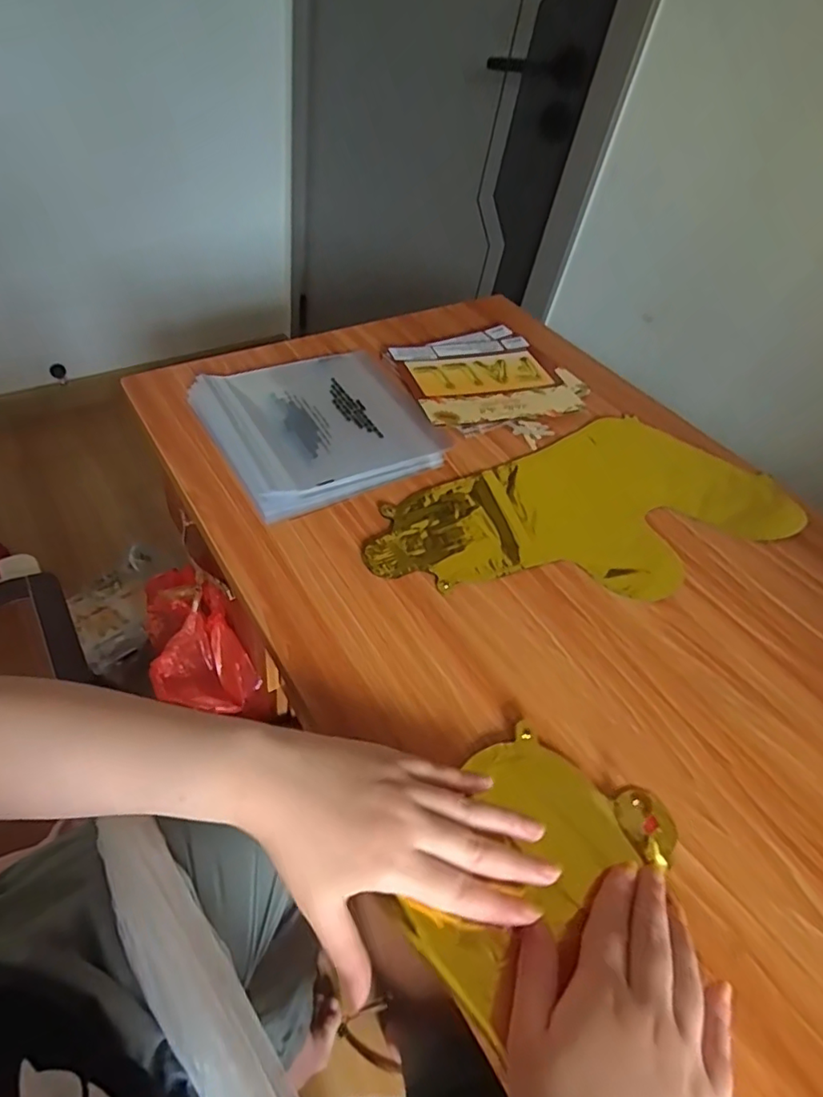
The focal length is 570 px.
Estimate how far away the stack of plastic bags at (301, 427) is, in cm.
59.2
